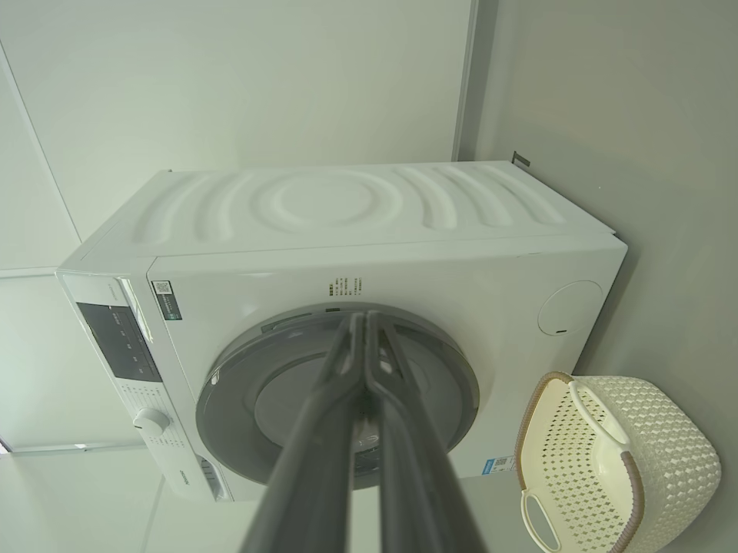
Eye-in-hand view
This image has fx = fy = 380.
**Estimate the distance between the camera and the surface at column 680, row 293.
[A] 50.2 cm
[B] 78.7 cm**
A

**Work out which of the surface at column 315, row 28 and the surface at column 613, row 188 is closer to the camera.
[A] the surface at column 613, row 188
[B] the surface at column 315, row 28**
A

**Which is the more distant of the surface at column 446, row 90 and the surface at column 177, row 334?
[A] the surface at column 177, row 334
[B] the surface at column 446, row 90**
B

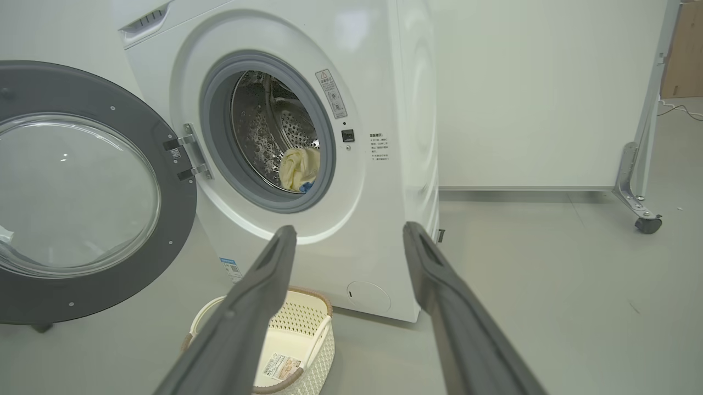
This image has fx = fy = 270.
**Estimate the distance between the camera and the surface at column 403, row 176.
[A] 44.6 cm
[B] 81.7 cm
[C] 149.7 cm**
A

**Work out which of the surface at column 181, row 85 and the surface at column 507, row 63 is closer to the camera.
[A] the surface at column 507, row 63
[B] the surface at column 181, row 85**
B

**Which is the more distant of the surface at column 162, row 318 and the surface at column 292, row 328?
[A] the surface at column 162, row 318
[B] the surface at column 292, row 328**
A

